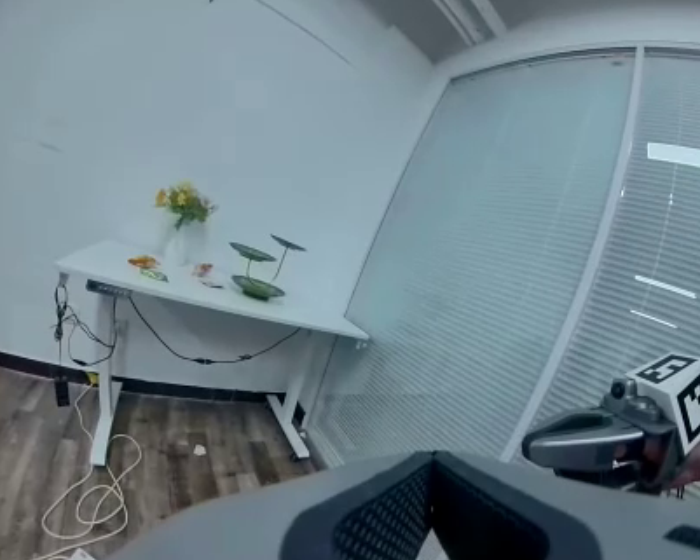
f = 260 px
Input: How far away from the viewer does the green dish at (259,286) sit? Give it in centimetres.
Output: 117.8 centimeters
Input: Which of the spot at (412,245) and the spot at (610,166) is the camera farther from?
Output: the spot at (412,245)
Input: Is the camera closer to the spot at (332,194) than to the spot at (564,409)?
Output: no
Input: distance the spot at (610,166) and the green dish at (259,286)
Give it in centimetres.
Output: 139.6 centimeters
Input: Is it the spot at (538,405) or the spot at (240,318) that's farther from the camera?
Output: the spot at (240,318)
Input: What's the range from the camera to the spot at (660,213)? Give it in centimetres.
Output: 40.6 centimeters
